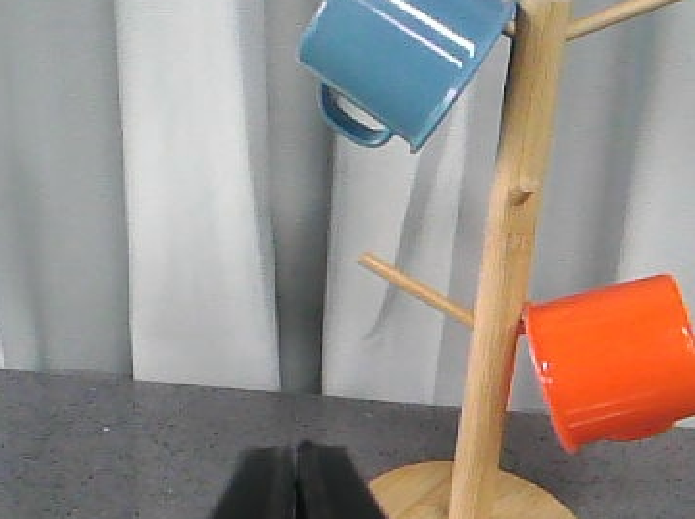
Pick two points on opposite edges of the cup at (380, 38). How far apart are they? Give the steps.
Physical size ≈ 6.6 cm
Endpoints: (324, 1), (461, 91)
Size in pixels = √((461 - 324)² + (91 - 1)²) = 164 px
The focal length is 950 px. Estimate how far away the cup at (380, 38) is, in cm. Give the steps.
Distance = focal length × physical size / size in pixels = 950 × 6.6 / 164 = 38.2 cm
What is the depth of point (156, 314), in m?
0.645
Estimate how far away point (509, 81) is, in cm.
39.7
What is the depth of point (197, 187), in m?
0.592
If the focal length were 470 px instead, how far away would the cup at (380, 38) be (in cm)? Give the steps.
Distance = focal length × physical size / size in pixels = 470 × 6.6 / 164 = 18.9 cm
